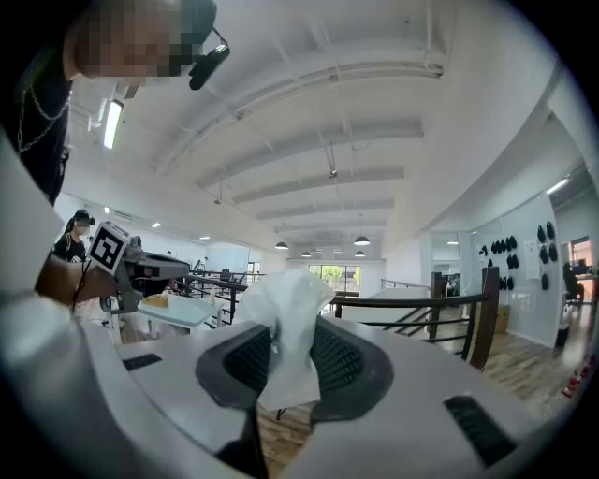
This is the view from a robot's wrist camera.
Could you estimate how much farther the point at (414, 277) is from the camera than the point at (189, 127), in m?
around 1.41 meters
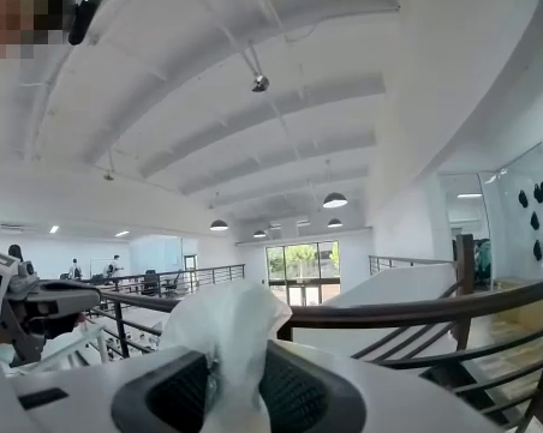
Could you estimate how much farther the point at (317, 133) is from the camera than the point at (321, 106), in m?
around 0.76 meters
